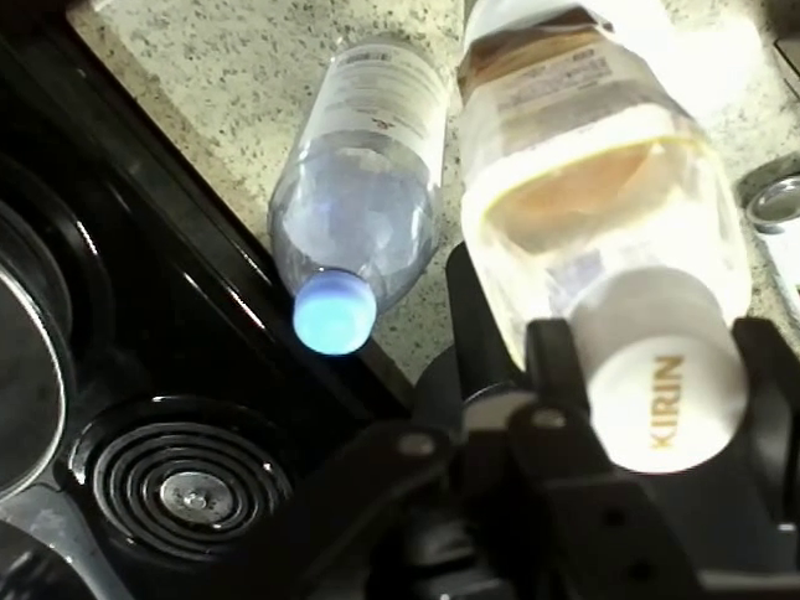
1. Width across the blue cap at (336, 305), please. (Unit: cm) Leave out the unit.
3.2
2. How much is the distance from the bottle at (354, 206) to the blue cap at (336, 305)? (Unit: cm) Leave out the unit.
5.3
